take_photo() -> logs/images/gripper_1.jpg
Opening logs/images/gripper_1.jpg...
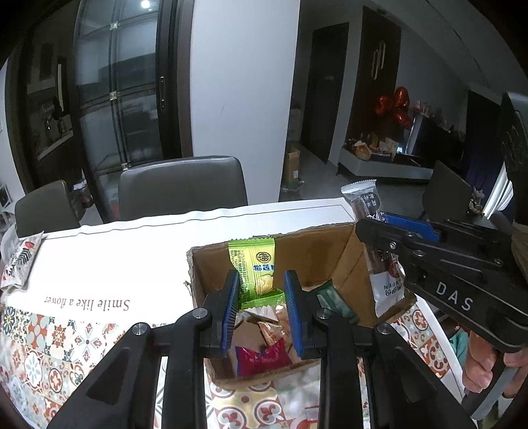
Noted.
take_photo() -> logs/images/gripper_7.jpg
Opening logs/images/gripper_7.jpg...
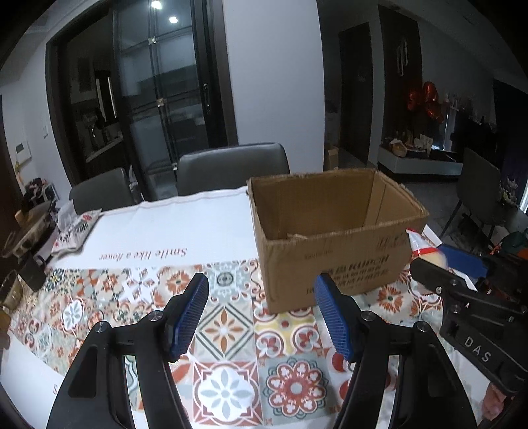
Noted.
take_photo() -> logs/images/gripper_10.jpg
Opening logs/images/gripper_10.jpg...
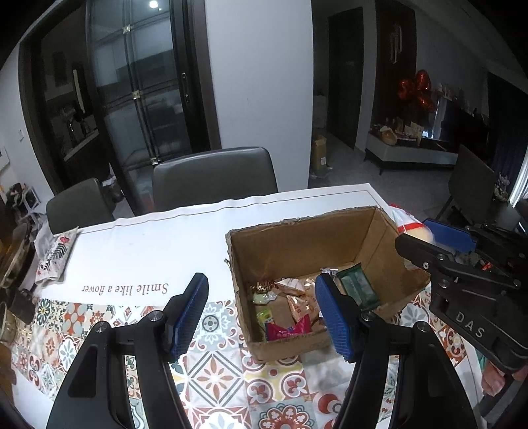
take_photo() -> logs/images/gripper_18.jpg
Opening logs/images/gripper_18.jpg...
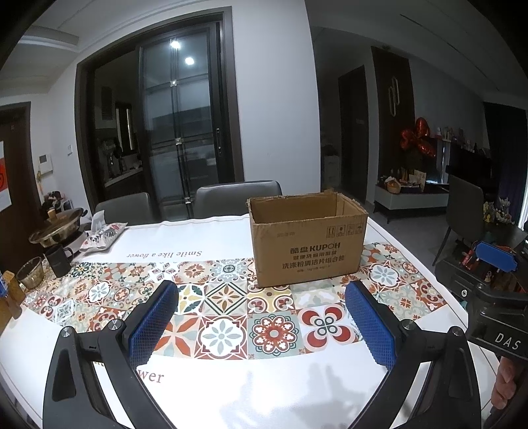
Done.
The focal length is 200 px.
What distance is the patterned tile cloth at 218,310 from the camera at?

~366 mm.

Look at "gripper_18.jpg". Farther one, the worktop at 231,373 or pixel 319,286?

Pixel 319,286.

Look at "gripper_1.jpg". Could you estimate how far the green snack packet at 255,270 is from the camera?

~123 mm.

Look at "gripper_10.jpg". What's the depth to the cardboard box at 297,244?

~296 mm.

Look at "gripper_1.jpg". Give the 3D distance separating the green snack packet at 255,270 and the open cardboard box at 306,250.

~166 mm.

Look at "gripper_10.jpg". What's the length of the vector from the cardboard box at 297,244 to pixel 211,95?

~1068 mm.

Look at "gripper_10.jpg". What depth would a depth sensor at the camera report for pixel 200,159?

~551 mm.

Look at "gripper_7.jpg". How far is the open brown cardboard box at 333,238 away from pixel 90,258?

~589 mm.

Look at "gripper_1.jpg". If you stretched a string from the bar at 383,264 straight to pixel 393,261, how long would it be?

~9 mm.

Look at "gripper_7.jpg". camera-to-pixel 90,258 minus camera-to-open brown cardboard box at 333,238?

~214 mm.

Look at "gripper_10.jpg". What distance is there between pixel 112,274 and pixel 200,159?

~397 mm.

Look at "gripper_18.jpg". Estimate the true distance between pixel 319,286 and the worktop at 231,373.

~255 mm.

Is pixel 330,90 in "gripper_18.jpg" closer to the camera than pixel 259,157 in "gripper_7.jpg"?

Nope.

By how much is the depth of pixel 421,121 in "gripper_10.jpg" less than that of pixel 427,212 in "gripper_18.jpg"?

449 mm.

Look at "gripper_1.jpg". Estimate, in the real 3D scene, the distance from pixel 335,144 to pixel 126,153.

~2364 mm.

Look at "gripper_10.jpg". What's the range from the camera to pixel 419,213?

~1516 mm.

